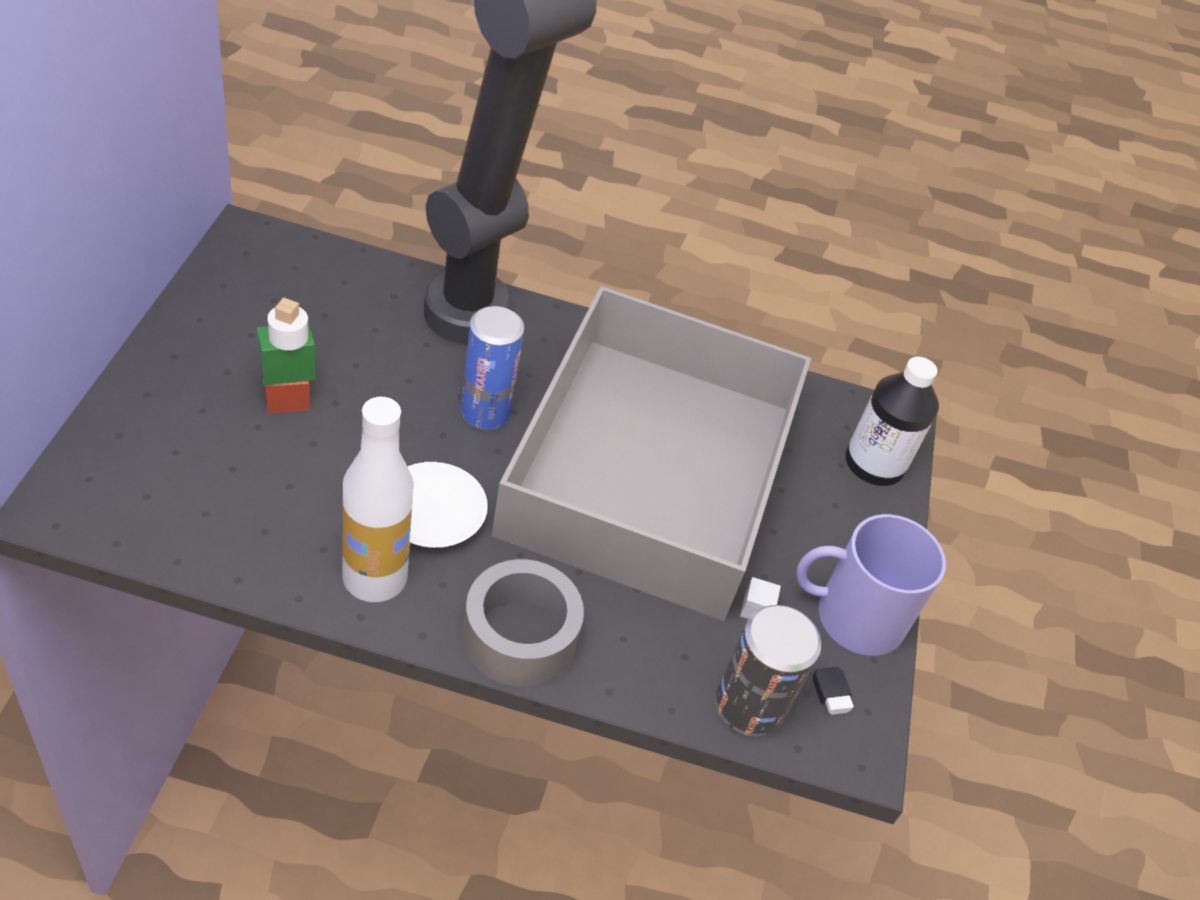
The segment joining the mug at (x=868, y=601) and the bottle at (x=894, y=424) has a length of 0.22 m.
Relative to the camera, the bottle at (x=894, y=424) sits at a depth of 1.29 m.
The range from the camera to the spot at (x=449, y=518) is 1.23 m.
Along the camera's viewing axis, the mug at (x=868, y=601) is 1.16 m out.
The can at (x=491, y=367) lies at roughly 1.25 m from the camera.
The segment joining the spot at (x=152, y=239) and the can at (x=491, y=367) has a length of 0.39 m.
